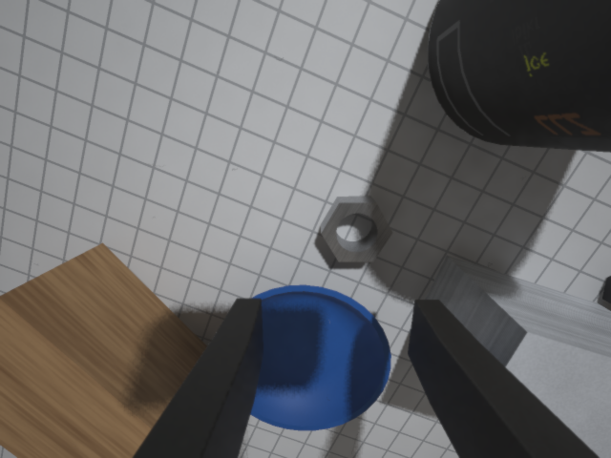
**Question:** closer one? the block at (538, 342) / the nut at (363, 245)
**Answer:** the block

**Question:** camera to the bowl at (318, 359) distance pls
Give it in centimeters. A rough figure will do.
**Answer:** approx. 16 cm

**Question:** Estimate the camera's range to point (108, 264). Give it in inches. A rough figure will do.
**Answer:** approx. 6 in

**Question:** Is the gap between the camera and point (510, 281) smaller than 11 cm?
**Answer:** no

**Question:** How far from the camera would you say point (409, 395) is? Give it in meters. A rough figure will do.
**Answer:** approx. 0.17 m

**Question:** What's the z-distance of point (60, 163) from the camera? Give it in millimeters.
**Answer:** approx. 139 mm

